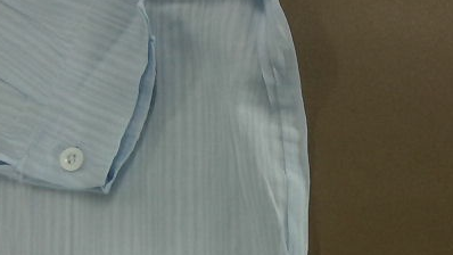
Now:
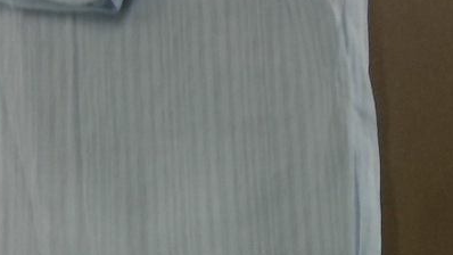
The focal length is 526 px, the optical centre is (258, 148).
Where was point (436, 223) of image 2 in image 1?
out of view
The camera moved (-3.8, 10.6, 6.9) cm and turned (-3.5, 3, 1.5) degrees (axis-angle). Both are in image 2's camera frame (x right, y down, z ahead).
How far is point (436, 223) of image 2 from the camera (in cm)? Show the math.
Same point in image 1: out of view, so can't triangulate
Depth by eye ≈ 18.4 cm
